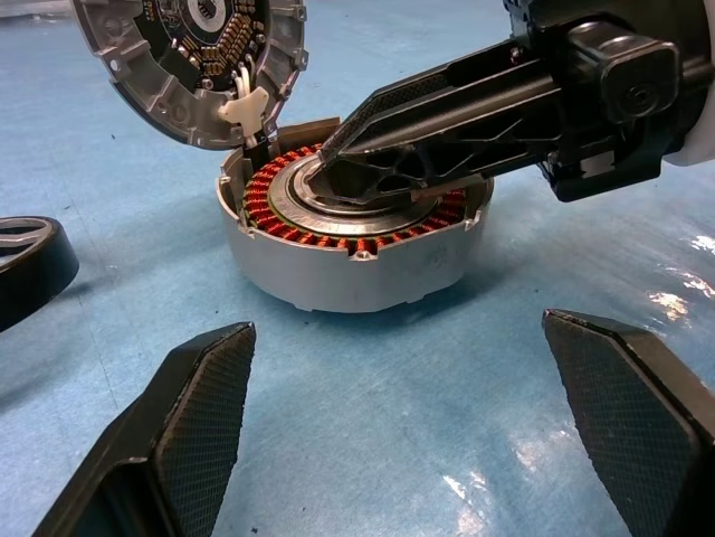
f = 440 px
The motor housing at (335, 270) appears at a camera distance of 0.124 m.
The z-distance from the camera to the spot at (202, 266) is 0.176 m.
In this image, the depth of the spot at (352, 444) is roughly 0.121 m.
